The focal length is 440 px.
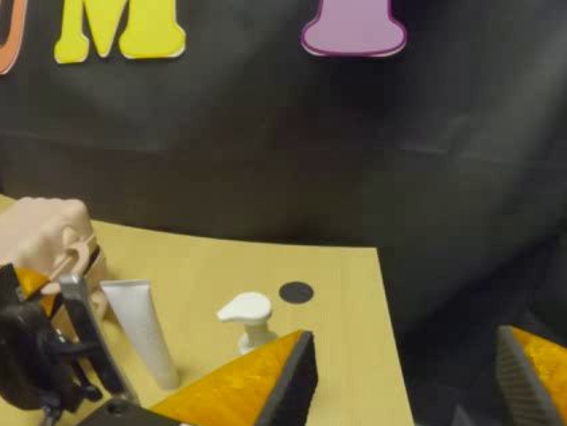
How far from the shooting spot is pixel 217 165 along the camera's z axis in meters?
0.78

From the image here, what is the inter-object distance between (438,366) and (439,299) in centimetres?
24.4

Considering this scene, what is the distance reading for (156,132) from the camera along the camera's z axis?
772 mm

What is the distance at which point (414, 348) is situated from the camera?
93.6cm

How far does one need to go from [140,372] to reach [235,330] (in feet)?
0.52

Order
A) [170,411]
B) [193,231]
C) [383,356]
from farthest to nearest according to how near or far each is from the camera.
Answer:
[193,231] > [383,356] > [170,411]

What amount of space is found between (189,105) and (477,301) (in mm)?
716

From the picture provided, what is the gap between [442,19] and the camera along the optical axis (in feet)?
2.03

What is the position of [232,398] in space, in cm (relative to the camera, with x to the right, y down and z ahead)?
(-1.6, 5.4, 10.6)

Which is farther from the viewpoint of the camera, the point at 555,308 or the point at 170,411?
the point at 555,308

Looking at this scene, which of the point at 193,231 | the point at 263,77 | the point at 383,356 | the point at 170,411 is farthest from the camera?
the point at 193,231

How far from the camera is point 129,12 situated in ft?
2.22

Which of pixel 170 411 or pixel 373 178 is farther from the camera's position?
pixel 373 178

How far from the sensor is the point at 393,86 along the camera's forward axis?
675mm

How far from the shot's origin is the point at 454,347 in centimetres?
92.3

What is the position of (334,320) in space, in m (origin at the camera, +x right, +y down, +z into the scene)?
(0.070, 0.179, 0.636)

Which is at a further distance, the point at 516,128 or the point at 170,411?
the point at 516,128

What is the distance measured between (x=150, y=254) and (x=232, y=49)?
0.43 meters

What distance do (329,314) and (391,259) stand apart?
0.23 m

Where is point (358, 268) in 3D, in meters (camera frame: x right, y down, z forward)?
(0.129, 0.110, 0.758)

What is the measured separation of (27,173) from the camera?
2.806ft

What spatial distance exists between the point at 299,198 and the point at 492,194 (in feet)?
1.15

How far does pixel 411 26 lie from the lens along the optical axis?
627 millimetres
